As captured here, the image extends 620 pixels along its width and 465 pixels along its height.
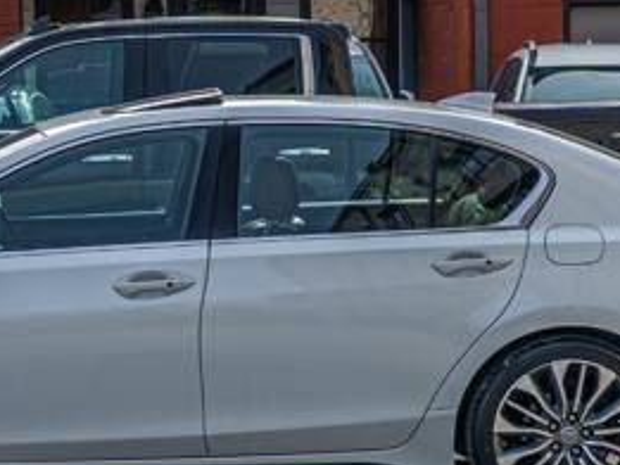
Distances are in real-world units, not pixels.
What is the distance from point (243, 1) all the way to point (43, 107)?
13553 millimetres

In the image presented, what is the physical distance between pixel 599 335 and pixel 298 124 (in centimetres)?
135

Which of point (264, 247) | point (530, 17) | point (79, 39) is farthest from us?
point (530, 17)

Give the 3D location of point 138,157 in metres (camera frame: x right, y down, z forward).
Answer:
(-0.63, -0.27, 8.79)

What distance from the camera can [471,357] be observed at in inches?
343

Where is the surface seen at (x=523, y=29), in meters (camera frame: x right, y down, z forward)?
(1.98, -1.88, 22.49)

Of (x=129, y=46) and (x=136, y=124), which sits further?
(x=129, y=46)

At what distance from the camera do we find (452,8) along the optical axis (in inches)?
912

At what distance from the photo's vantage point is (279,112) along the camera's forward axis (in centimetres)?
891

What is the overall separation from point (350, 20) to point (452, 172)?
17.3 m

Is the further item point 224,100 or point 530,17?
point 530,17

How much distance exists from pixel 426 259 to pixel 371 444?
70cm

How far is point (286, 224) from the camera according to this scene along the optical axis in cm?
878

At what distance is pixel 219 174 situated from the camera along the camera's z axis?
8795mm

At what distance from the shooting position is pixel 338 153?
8852 millimetres

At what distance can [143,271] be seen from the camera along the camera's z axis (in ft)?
28.2

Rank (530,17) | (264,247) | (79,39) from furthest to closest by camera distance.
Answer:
(530,17), (79,39), (264,247)

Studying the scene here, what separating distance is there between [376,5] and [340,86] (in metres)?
13.9

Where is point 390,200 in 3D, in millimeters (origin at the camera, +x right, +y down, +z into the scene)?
(296, -118, 8873)

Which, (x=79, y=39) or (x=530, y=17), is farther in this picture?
(x=530, y=17)

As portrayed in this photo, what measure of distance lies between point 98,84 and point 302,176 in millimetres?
3591

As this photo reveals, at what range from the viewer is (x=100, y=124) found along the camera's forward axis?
884cm

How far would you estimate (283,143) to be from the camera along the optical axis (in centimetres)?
886
